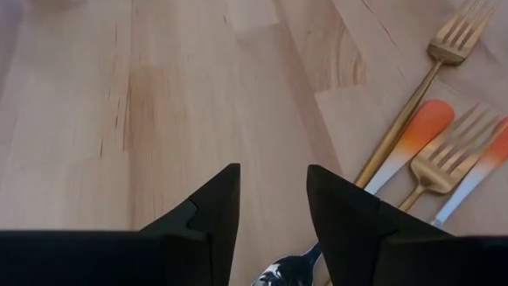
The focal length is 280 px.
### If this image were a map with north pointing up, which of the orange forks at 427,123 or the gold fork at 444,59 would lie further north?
the gold fork

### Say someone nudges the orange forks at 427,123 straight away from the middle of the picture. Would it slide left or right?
right

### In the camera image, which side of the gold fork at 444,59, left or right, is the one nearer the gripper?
left

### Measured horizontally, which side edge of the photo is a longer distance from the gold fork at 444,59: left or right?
left

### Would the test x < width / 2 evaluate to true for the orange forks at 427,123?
no

